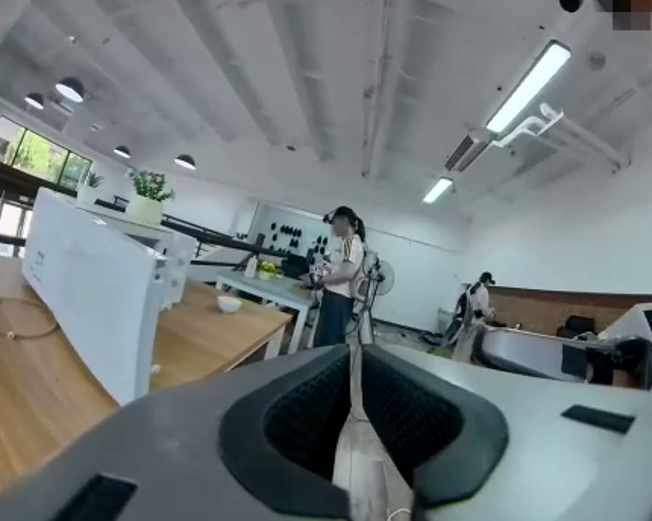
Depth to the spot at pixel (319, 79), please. ~281 centimetres
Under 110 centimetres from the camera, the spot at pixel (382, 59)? no
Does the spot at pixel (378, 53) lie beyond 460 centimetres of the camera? no
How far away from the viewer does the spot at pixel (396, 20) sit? ~144 centimetres
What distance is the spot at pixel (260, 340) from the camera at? ~76 centimetres
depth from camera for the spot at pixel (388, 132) ~344 centimetres
